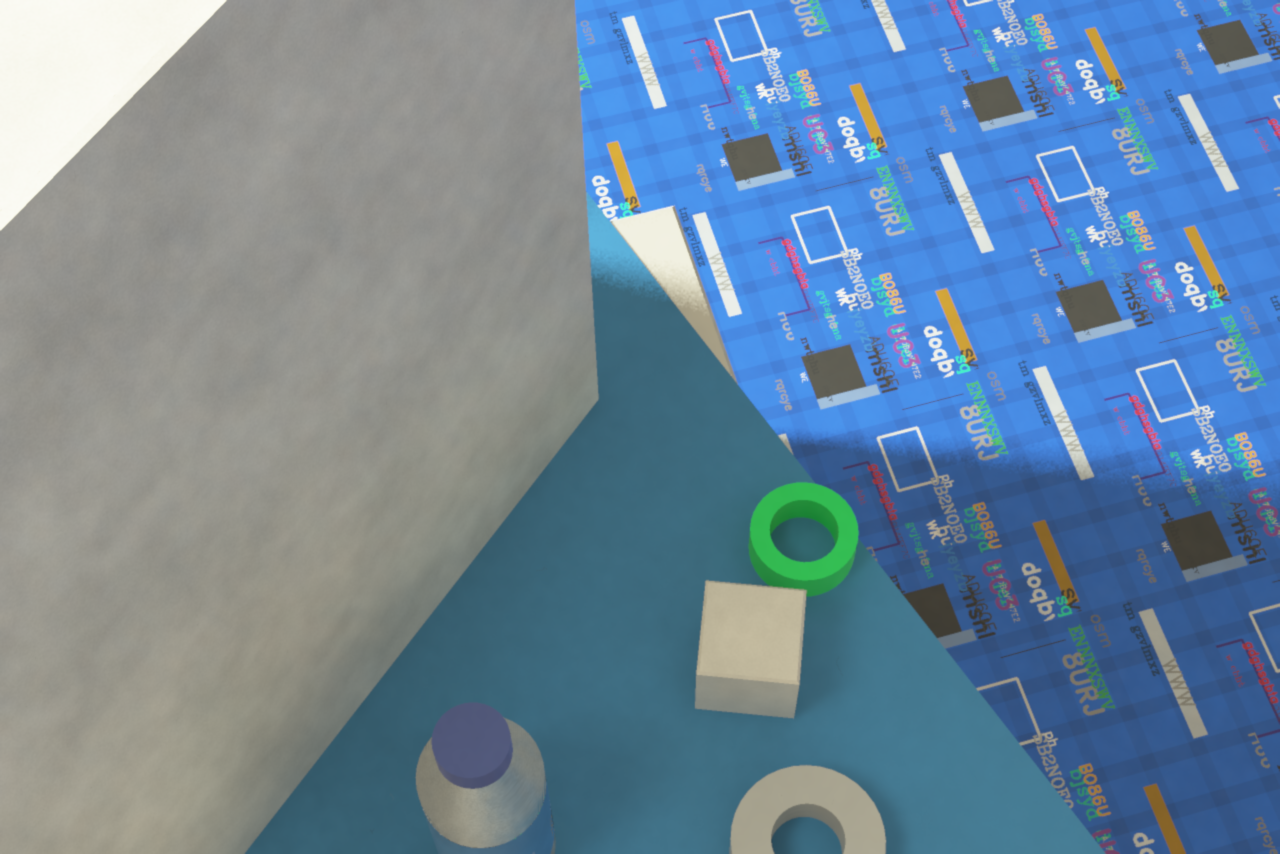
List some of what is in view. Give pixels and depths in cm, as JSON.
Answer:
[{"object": "bottle", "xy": [484, 786], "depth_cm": 76.2}]

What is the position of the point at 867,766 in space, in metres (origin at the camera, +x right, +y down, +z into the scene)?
(0.102, 0.152, 0.894)

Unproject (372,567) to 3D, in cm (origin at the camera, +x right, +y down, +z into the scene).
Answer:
(-11.2, 5.9, 83.6)

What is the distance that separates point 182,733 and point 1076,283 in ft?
4.414

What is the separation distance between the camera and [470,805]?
30.39 inches

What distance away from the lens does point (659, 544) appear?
3.105ft

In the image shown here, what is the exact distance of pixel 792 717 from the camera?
2.962 feet

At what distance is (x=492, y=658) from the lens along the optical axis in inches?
36.23

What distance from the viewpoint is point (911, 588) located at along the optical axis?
178.4 centimetres

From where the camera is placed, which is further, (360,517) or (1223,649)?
(1223,649)

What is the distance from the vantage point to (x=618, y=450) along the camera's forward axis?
3.184 feet

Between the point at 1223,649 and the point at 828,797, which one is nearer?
the point at 828,797

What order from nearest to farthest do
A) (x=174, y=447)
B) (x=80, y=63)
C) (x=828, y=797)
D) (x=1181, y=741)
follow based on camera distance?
1. (x=80, y=63)
2. (x=174, y=447)
3. (x=828, y=797)
4. (x=1181, y=741)

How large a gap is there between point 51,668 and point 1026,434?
133.7 centimetres

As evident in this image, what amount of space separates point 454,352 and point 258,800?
0.221 metres

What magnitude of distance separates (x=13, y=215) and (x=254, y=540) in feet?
0.790

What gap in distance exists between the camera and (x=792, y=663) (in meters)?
0.870

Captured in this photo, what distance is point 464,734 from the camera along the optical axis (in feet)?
2.491
